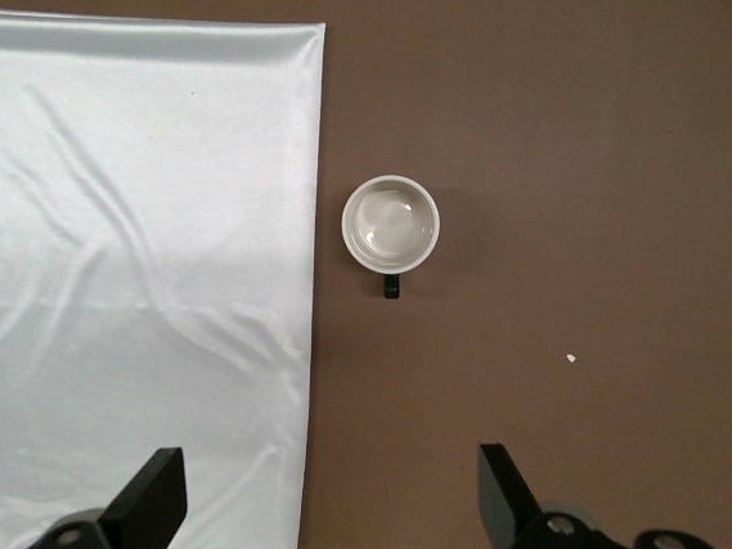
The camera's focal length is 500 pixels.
Can you tell how far point column 614, row 364 is from the camera? [centimetres] Leave out the unit. 57.0
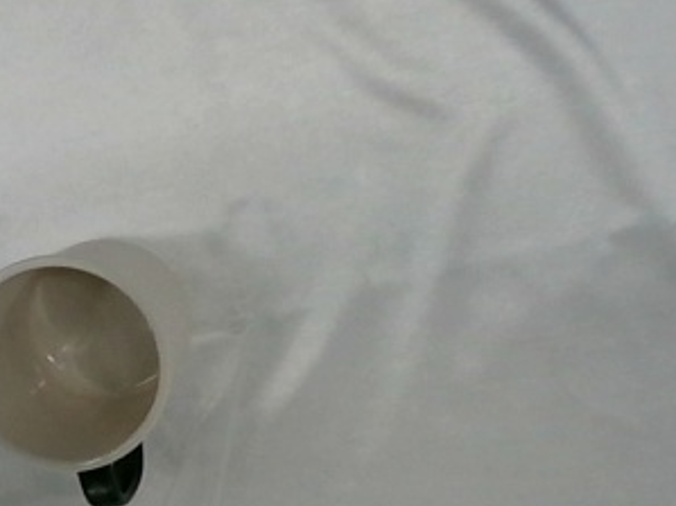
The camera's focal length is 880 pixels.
Can you tell how far point column 35, row 156 is from the camera? [centimetres] Leave out the unit. 44.1
